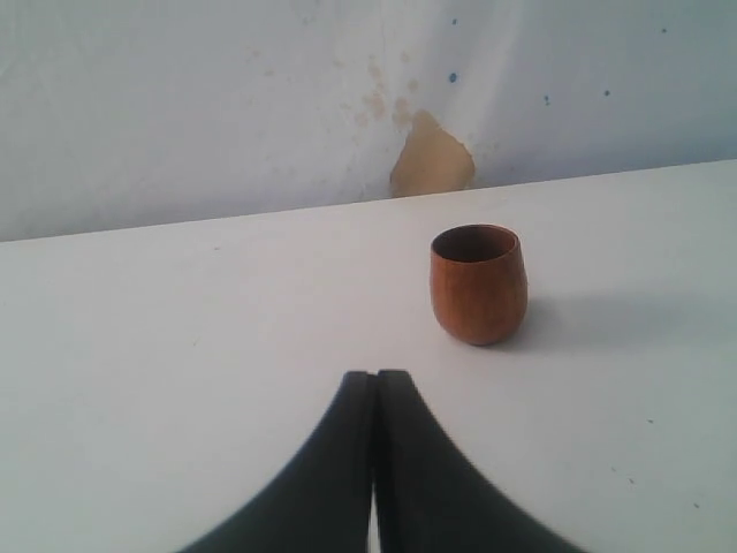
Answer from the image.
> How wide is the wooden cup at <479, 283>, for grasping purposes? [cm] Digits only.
7.1
